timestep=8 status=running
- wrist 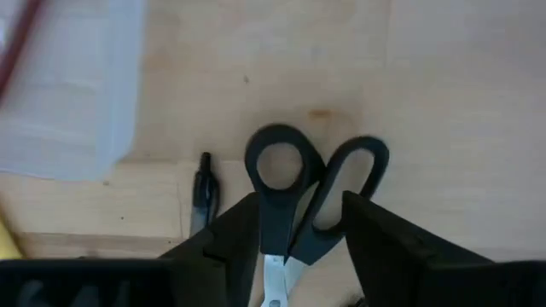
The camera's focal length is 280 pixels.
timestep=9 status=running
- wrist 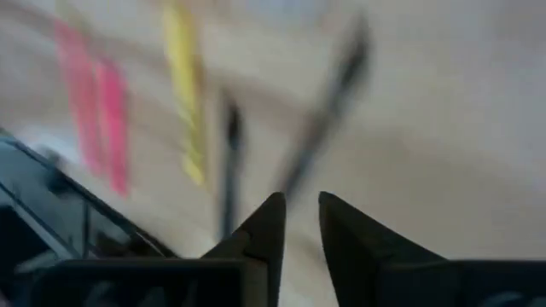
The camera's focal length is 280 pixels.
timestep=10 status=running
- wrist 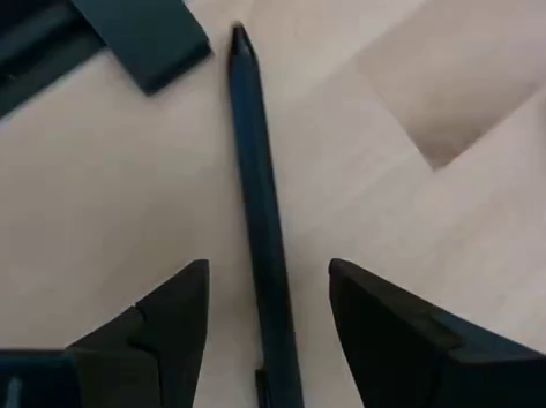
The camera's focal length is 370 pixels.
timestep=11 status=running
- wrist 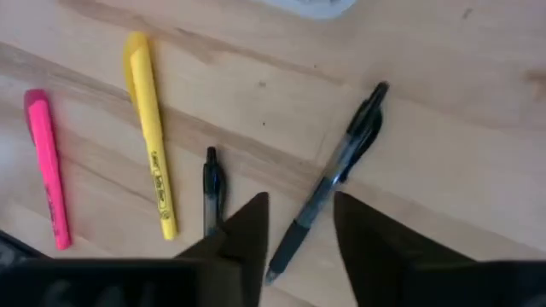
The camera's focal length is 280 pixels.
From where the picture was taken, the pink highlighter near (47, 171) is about 0.22 meters away.
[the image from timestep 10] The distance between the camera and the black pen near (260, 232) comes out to 0.11 meters.
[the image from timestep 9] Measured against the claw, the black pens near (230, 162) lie left.
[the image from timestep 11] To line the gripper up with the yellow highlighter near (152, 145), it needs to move 0.09 meters left.
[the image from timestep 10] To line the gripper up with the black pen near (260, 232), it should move 0.00 meters left and 0.01 meters up.
